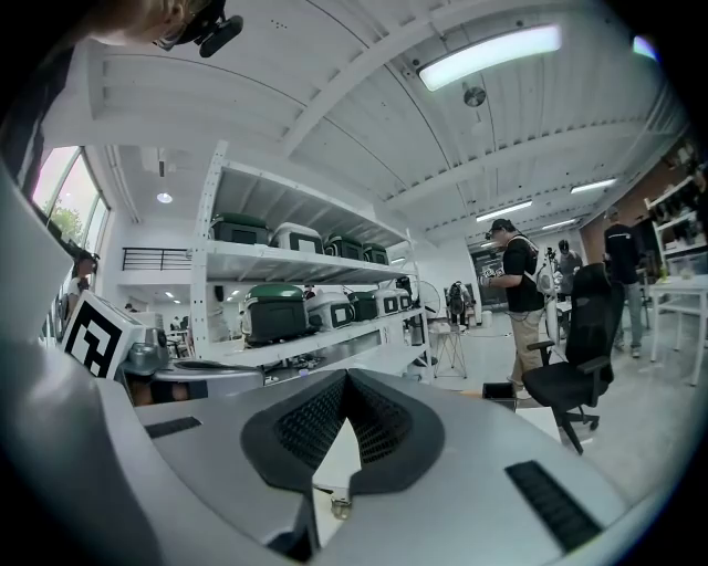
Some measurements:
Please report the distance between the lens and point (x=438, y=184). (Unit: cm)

201.2 cm.

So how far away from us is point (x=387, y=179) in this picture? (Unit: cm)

206.5 cm.

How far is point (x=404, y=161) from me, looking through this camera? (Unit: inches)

69.1 in.

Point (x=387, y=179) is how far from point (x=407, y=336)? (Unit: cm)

205.1 cm.

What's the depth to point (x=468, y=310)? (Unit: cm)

377.7 cm.

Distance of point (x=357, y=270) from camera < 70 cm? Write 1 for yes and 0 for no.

0

